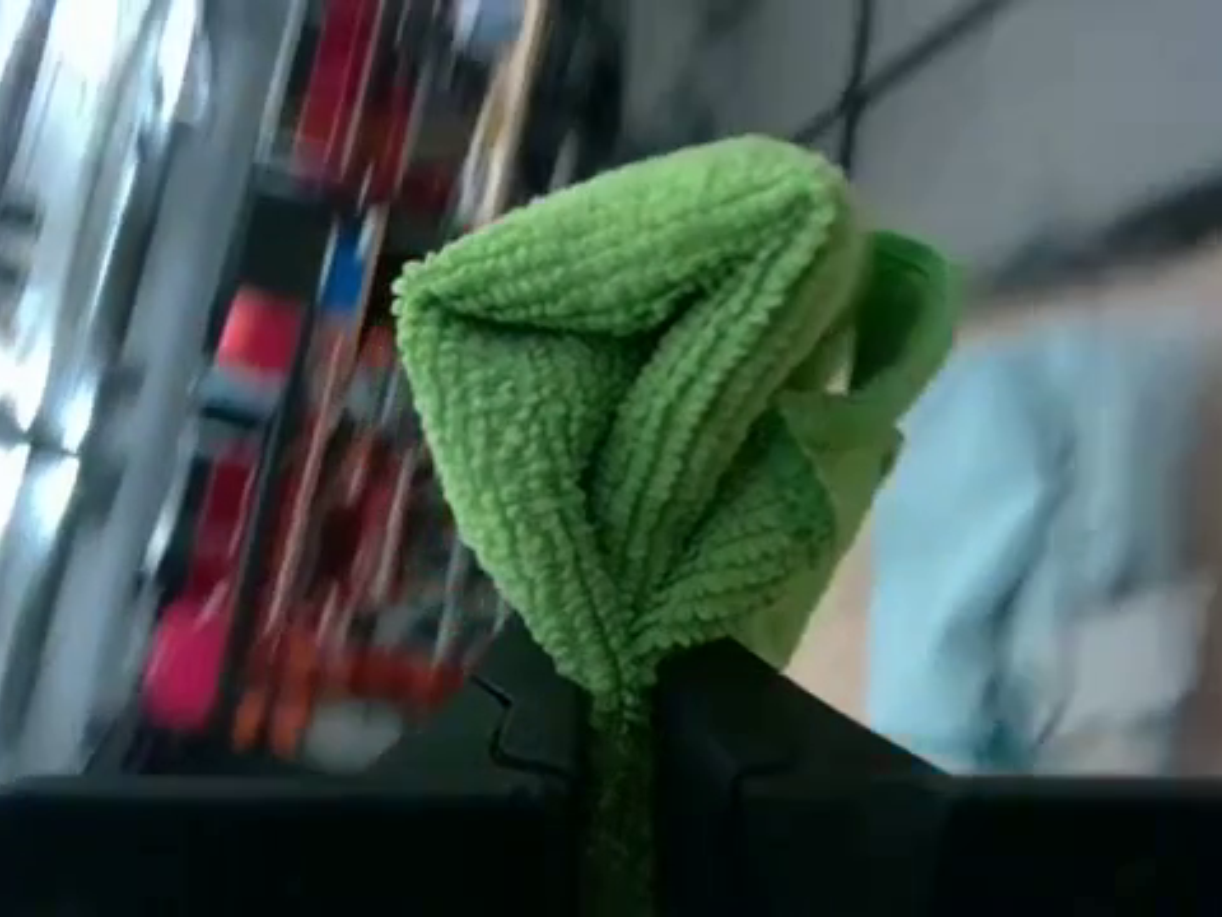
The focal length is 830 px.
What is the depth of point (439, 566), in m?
2.542
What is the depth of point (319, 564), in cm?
249.7
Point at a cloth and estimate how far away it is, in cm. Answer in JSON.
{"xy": [1039, 597], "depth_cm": 29.9}
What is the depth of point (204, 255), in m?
3.689
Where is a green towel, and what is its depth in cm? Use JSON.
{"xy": [632, 329], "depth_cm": 8.0}
